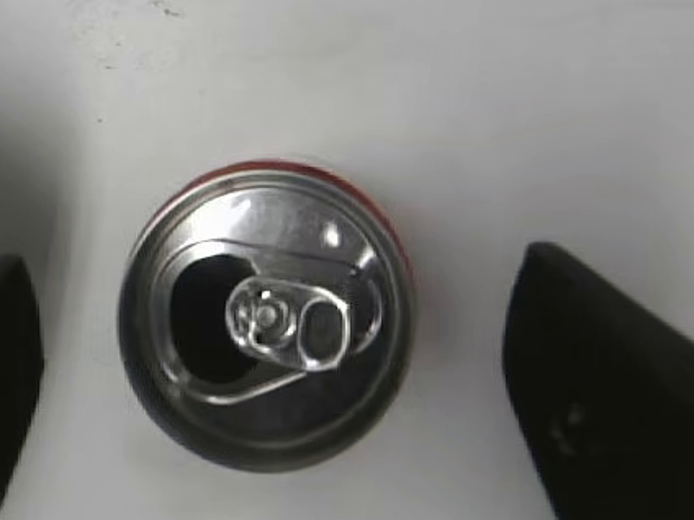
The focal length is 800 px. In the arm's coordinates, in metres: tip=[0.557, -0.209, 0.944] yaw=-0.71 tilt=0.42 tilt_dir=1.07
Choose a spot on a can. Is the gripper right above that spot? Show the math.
Can: pixel (267, 318)
Spot straight below the gripper: (284, 289)
Error right in the picture ≈ -0.003 m
Error up in the picture ≈ -0.005 m
Picture right, in the arm's axes = (cos(yaw), sin(yaw)) = (cos(-0.71), sin(-0.71)) = (0.758, -0.652)
Picture up, in the arm's axes = (-sin(yaw), cos(yaw)) = (0.652, 0.758)
Move = error right * picture right + error up * picture up = -0.003 * (0.758, -0.652) + (-0.005) * (0.652, 0.758) = (-0.006, -0.002) m
New position = tip + move = (0.557, -0.209) + (-0.006, -0.002) = (0.551, -0.211) m
Distance to move = sqrt((-0.006)^2 + (-0.002)^2) = 0.006 m
Lined up (within 0.02 m)? 0.006 < 0.02, so yes
